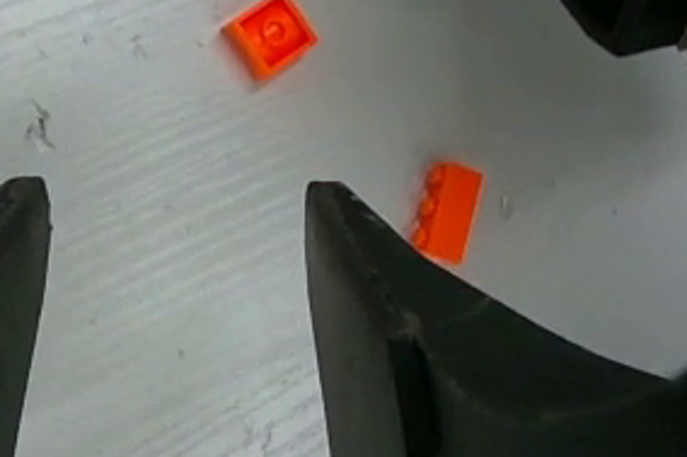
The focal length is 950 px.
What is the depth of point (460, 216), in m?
0.233
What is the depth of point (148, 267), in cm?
21.5
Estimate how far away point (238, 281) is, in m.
0.221
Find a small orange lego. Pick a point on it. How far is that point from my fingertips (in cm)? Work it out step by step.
Where the fingertips would meet: at (188, 201), depth ≈ 14.9 cm
Small orange lego: at (272, 35), depth ≈ 22.5 cm
Forward = object depth − fingertip depth = 22.5 − 14.9 = 7.6 cm
Right of the fingertips ≈ 1.7 cm
Down from the fingertips ≈ -3.1 cm
Straight-line distance = √(forward² + right² + down²) = √(7.6² + 1.7² + (-3.1)²) = 8.4 cm
